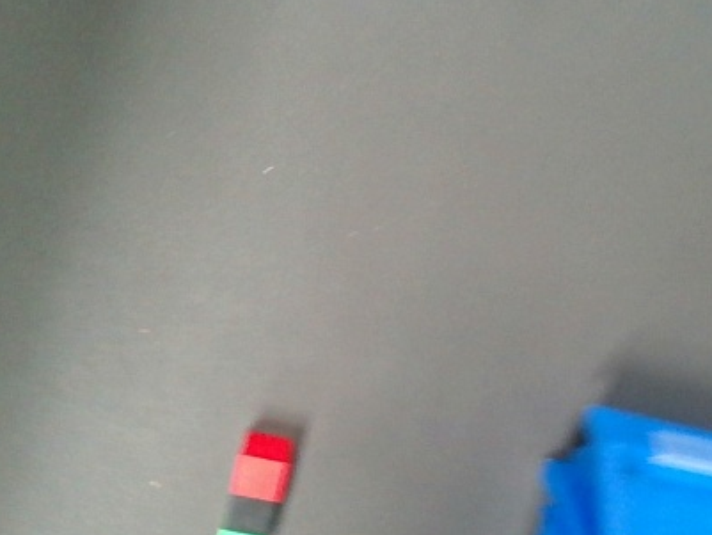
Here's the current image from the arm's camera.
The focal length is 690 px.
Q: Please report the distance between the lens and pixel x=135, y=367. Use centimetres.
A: ~50.8 centimetres.
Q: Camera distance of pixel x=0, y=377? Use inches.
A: ~20.0 inches.
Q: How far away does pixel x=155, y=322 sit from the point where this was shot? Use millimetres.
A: ~498 millimetres.
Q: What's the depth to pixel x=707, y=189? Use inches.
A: ~18.7 inches.
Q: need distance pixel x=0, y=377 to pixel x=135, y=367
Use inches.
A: ~3.7 inches.
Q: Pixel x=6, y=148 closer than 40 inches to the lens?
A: Yes.
